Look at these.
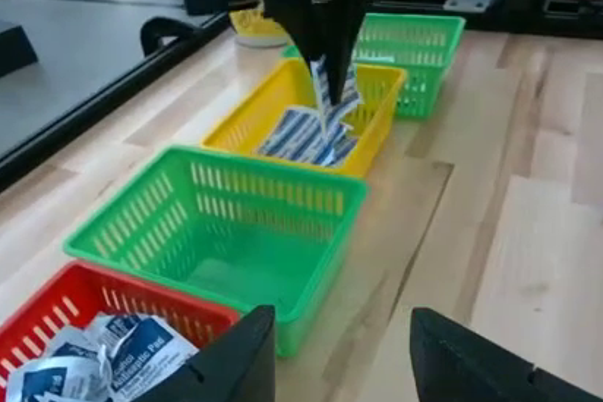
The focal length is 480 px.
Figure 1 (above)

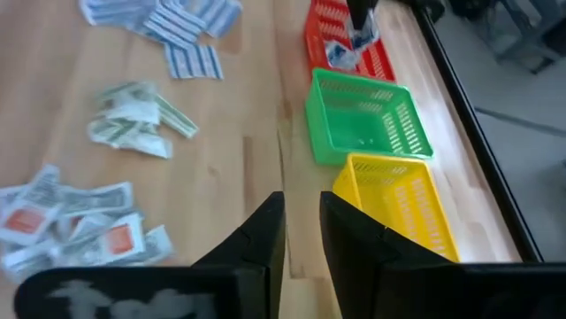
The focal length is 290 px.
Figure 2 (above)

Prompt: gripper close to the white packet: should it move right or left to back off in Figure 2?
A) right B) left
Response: A

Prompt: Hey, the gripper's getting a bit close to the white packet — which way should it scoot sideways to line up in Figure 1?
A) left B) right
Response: A

